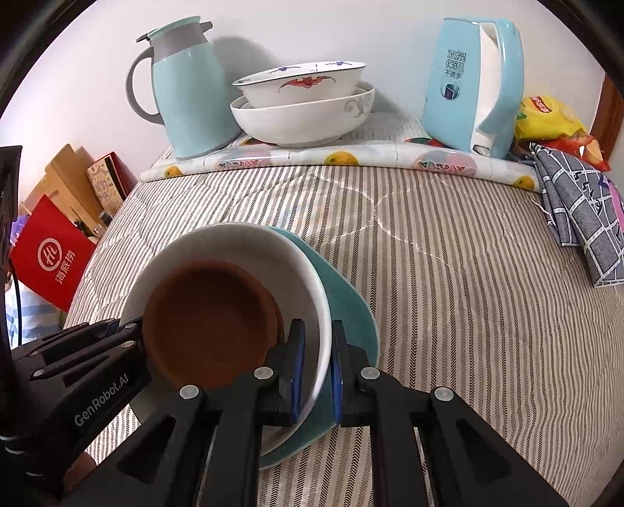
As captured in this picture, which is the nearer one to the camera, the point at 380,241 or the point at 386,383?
the point at 386,383

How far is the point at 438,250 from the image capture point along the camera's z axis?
19.1 centimetres

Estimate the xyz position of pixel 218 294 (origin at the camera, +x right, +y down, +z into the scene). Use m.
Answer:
(-0.052, 0.015, 0.118)

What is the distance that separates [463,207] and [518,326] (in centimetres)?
13.4

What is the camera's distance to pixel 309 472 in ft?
0.367

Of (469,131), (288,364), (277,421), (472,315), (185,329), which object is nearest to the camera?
(277,421)

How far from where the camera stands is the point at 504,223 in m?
0.200

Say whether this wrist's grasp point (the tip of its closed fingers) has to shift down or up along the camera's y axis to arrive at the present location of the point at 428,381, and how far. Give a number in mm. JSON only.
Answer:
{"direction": "down", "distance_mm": 42}

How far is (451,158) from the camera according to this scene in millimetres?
224

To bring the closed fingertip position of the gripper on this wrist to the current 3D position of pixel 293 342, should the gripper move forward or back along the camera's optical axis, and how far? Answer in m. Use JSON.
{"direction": "back", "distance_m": 0.032}

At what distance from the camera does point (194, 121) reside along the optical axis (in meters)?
0.277

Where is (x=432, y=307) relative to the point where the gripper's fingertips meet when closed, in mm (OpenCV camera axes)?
(86, -5, 36)

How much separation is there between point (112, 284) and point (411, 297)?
0.324 m

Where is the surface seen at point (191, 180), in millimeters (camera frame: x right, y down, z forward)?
(-179, -122, 294)

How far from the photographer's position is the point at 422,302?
0.552ft

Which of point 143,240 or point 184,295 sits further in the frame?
point 143,240

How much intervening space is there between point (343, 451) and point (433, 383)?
0.244 ft

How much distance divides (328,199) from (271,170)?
3.70 inches

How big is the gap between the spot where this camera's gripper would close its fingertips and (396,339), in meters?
0.063

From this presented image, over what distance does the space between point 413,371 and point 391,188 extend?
7.13 inches

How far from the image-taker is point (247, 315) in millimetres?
117

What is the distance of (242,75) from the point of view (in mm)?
317

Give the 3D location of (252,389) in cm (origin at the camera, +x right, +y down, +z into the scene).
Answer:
(-2.1, 3.9, 6.7)

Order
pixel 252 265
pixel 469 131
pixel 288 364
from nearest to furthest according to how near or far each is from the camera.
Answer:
pixel 288 364, pixel 252 265, pixel 469 131

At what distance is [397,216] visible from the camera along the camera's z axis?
0.707 feet

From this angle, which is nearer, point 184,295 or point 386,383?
point 386,383
